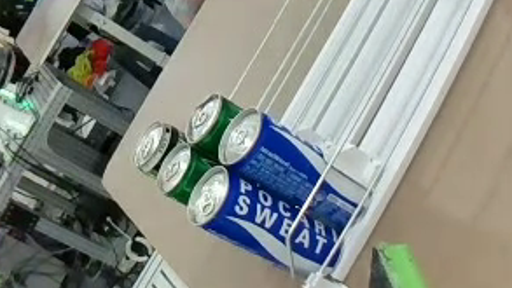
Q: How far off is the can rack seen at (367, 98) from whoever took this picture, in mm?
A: Around 620 mm.
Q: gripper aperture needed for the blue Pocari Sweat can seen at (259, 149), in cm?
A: Around 4.7 cm.
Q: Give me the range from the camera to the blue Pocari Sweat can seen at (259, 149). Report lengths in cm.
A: Around 48.3 cm.
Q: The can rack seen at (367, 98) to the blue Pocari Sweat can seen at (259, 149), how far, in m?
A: Around 0.184 m.
